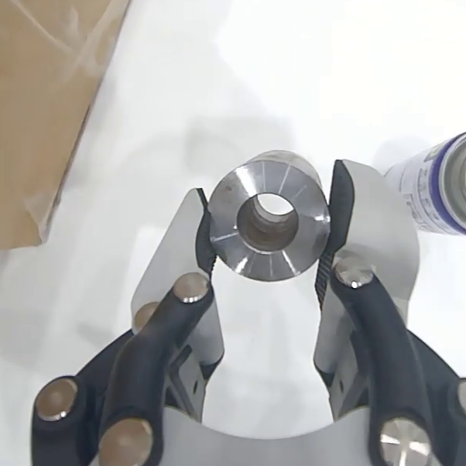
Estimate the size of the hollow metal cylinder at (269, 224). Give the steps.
Real size ~ 3.7 cm
Endpoints: (249, 160), (287, 278)
Size in pixels = sqrt((287 - 249)**2 + (278 - 160)**2) = 124 px
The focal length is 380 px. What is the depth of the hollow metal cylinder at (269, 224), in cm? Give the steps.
Distance from the camera = focal length * real size / size in pixels = 380 * 3.7 / 124 = 11.3 cm
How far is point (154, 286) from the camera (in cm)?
9.3
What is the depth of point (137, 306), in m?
0.089
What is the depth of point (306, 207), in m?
0.110
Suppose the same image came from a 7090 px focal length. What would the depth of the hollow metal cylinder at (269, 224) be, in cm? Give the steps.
Distance from the camera = focal length * real size / size in pixels = 7090 * 3.7 / 124 = 211.6 cm
